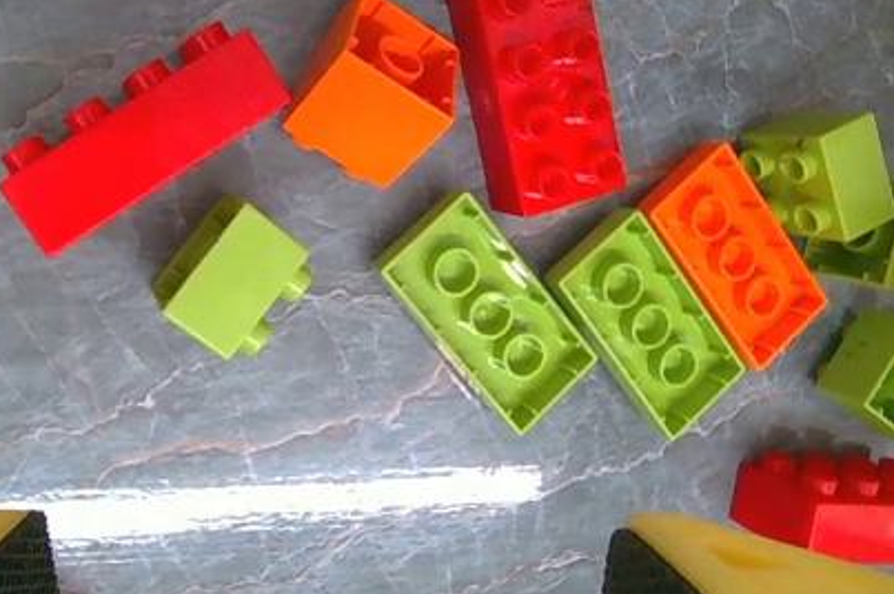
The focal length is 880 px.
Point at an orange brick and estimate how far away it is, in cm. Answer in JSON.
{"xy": [715, 222], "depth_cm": 25.3}
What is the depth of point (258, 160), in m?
0.226
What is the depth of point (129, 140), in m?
0.186
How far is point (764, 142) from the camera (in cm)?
25.3
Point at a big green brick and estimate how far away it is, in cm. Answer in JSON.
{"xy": [622, 282], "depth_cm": 25.0}
